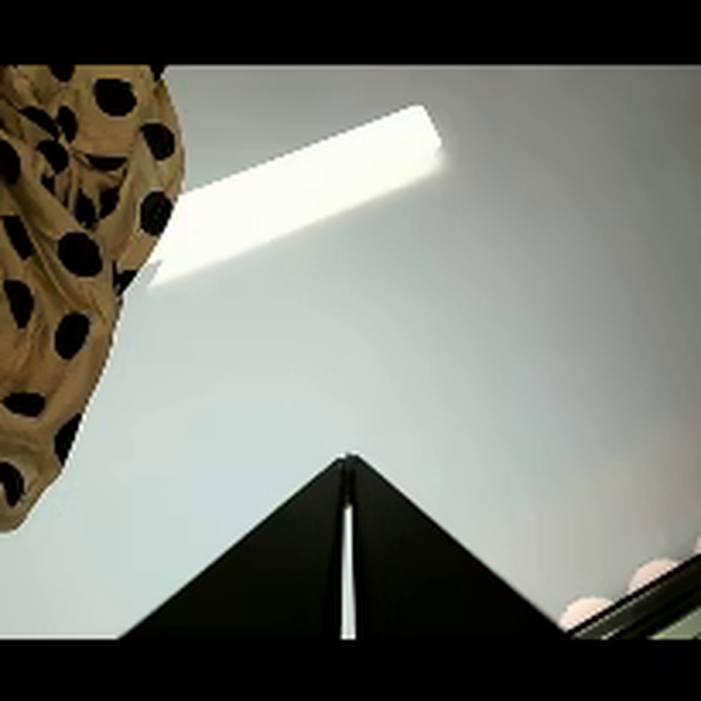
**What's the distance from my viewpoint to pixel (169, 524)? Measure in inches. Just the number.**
19.6

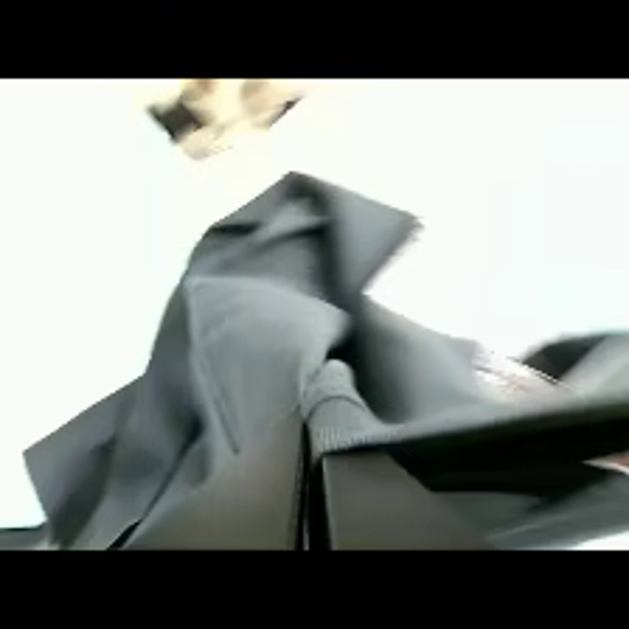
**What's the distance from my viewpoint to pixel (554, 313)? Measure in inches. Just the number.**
20.8

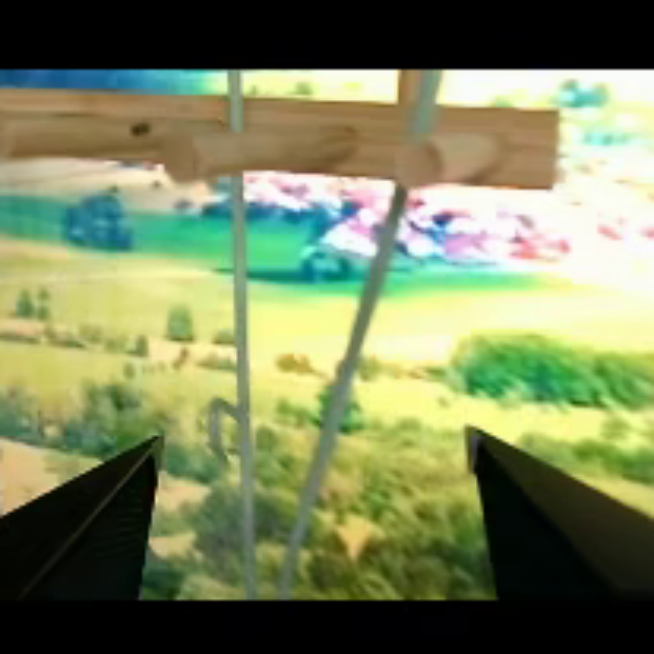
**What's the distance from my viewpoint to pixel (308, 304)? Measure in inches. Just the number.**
9.8

